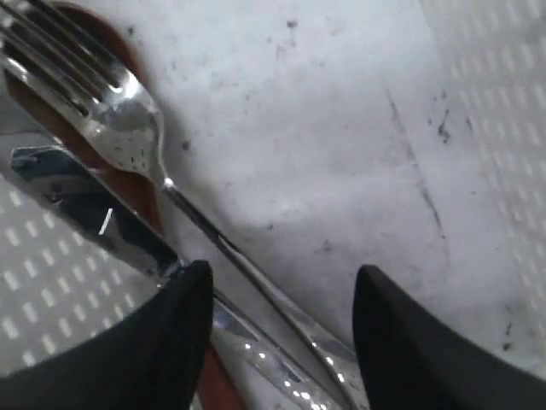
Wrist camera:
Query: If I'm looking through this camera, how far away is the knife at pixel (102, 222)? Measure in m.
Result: 0.120 m.
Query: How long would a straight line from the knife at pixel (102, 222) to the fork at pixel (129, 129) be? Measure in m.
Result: 0.036 m.
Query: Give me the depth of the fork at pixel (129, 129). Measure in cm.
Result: 14.2 cm.
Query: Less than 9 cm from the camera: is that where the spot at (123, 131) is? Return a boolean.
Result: False
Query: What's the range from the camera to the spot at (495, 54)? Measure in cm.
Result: 13.8 cm.
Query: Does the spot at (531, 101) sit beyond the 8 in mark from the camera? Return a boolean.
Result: False
